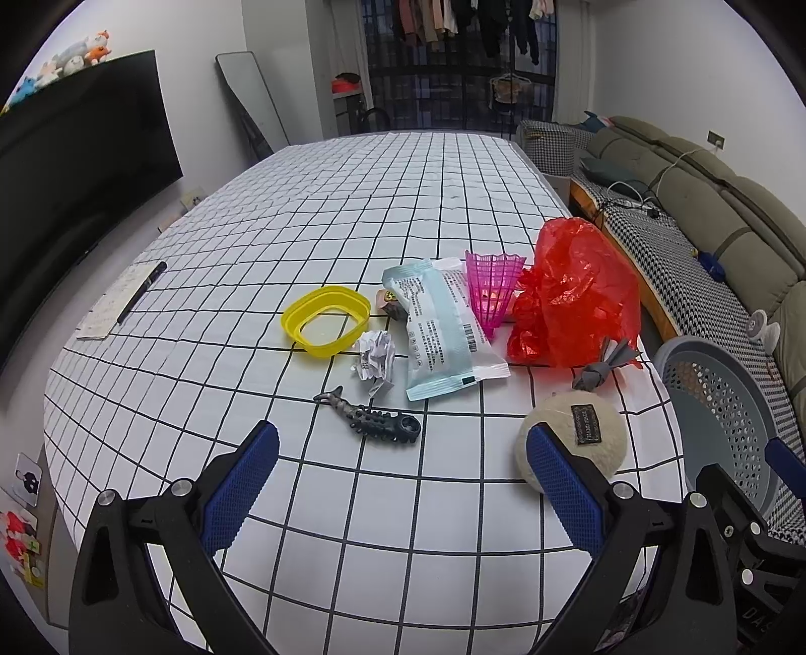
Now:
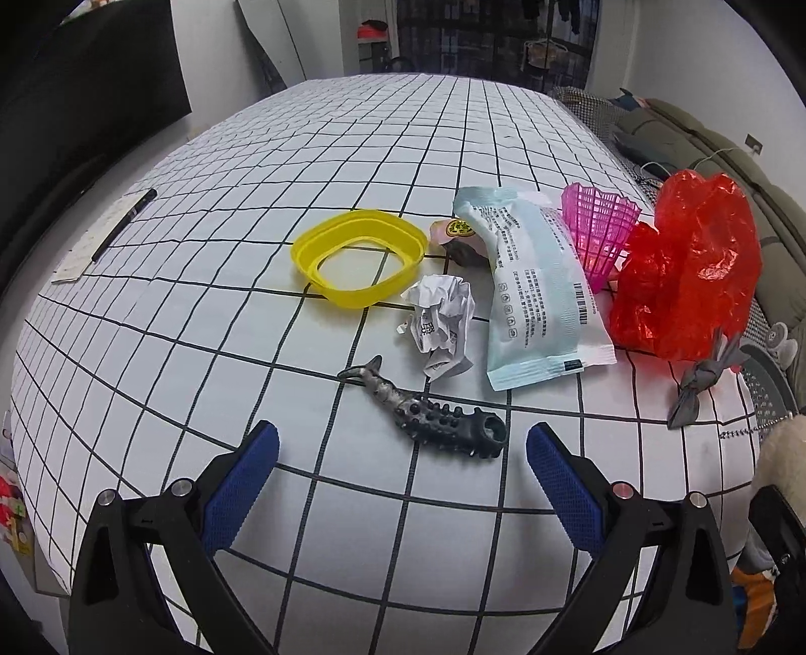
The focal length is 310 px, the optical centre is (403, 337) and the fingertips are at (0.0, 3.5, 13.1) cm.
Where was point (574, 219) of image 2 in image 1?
[469, 277]
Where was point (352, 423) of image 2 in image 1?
[323, 428]
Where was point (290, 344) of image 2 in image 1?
[284, 382]
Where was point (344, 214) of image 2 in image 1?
[317, 290]
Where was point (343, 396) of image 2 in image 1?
[318, 412]
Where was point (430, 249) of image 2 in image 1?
[376, 311]
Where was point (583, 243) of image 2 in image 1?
[476, 293]
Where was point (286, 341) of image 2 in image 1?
[282, 380]
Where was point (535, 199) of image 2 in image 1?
[446, 265]
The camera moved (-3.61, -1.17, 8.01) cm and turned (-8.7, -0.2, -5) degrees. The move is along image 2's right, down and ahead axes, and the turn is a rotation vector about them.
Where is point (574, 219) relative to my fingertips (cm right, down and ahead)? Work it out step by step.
Match in image 1: (469, 277)
Lens distortion: too large to triangulate
Estimated depth ≈ 14.1 cm
Right of the camera ≈ 9.3 cm
Down from the camera ≈ -6.4 cm
From the fingertips = (right, down, depth) - fingertips = (9.3, -6.4, 14.1) - (0.0, 3.5, 13.1) = (9.3, -9.9, 1.0) cm
Would closing now pinch that exact spot? no
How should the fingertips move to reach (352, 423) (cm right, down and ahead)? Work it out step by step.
Match in image 1: (323, 428)
Lens distortion: small
Corrected for the turn = (323, 428) rotated by (8.7, 0.2, 5) degrees = (321, 372)
Parallax in y = 372 - 423 = -51 px
Pixels from centre = 372 - 337 = 35 px
Depth = (focal length · move down - pixels from centre · move ahead) / parallax = (310 · (-1.17) - 35 · 8.01) / (-51) = (-362.7 - 280.35) / (-51) = -643.05 / (-51) = 12.6 cm
Right of the camera = (x - centre x) · depth / focal length = (352 - 403) · 12.6 / 310 = -2.1 cm
Down from the camera = (y - centre y) · depth / focal length = (423 - 337) · 12.6 / 310 = 3.5 cm
From the fingertips = (right, down, depth) - fingertips = (-2.1, 3.5, 12.6) - (0.0, 3.5, 13.1) = (-2.1, 0.0, -0.5) cm
Would closing now pinch that exact spot? maybe
